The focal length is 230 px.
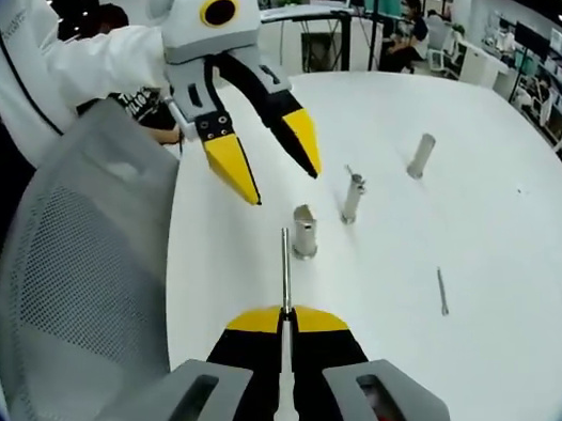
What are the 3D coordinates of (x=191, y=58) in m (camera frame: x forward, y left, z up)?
(0.135, 0.068, 0.117)

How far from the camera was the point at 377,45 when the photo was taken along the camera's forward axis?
155.2cm

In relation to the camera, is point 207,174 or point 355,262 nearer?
point 355,262

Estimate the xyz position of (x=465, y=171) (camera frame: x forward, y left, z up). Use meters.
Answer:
(0.277, -0.304, 0.062)

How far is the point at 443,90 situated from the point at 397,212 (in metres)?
0.54

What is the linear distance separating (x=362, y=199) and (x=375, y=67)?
2.15 metres

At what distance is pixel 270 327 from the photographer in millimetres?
83

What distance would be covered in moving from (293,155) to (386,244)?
144 mm

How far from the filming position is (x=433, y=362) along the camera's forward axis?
0.14 meters

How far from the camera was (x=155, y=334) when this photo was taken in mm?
201

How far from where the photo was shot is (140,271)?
0.729 ft

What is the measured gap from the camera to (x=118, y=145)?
23.6 centimetres

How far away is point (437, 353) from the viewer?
0.15 meters

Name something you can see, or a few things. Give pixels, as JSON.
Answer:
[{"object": "cotter pin", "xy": [285, 267]}]

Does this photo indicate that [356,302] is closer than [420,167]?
Yes

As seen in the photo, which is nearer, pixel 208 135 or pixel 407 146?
pixel 208 135

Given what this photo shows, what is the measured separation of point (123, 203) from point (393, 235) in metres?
0.32

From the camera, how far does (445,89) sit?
47.2 centimetres
